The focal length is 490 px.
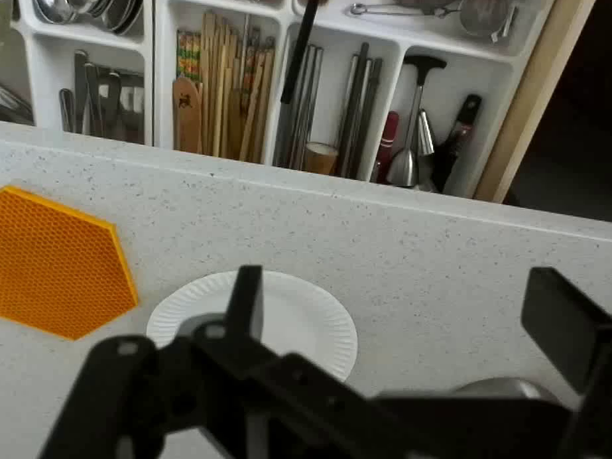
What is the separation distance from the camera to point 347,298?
0.51m

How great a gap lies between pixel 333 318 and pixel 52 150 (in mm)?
312

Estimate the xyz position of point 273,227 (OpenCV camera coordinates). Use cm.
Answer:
(-3.1, -0.2, 45.9)

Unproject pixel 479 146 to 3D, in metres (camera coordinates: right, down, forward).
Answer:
(0.201, -0.096, 0.566)

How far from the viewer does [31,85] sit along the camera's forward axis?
507 mm

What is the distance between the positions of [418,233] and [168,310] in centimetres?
26.6

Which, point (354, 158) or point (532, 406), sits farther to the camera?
point (354, 158)

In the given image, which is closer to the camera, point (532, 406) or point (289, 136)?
point (532, 406)

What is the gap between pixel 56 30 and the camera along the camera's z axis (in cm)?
48.1

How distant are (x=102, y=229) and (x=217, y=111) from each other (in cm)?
17.7

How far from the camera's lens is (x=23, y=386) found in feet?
1.95

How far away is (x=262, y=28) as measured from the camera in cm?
49.9

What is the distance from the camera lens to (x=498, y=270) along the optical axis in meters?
0.48

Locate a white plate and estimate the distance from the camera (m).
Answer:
(298, 318), 0.521 m

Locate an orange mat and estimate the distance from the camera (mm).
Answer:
(42, 268), 483 mm

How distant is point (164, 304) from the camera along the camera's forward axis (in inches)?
19.65

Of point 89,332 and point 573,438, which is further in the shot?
point 89,332

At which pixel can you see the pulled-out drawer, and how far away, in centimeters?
(530, 105), 51.9 centimeters

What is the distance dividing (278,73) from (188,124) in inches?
4.51

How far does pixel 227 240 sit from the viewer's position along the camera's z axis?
0.47 meters
